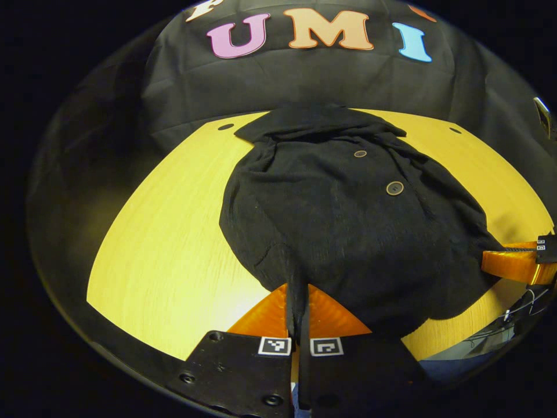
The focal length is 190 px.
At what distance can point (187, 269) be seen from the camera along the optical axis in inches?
6.19

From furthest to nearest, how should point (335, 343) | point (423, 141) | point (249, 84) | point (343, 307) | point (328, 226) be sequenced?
point (249, 84) → point (423, 141) → point (328, 226) → point (343, 307) → point (335, 343)

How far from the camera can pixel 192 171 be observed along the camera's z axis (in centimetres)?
30.2

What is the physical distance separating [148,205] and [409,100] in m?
0.888

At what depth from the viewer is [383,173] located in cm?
18.7

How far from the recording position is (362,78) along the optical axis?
1.621 feet

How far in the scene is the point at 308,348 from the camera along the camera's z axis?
0.197 feet

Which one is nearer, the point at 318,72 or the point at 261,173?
the point at 261,173

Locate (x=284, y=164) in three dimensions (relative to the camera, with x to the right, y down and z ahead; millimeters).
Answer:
(7, -69, 247)

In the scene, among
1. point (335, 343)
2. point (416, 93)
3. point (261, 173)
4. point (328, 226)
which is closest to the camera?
point (335, 343)

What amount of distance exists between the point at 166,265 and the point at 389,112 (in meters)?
0.736

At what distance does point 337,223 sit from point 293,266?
0.197 feet

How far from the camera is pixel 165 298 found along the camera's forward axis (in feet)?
0.439

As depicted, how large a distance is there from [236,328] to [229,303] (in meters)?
0.053

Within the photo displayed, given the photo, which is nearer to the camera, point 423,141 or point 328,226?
point 328,226

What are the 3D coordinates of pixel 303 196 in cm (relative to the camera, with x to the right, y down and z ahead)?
(2.7, -1.5, 19.3)

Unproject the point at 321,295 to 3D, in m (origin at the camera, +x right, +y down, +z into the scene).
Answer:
(0.028, 0.068, 0.111)

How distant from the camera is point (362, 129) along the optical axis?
0.879 feet

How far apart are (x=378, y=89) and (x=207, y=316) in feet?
2.851

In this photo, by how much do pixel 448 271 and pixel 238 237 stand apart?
189 mm

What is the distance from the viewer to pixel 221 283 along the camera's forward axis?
0.143m

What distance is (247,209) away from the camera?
189mm

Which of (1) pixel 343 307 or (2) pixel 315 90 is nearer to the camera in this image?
(1) pixel 343 307
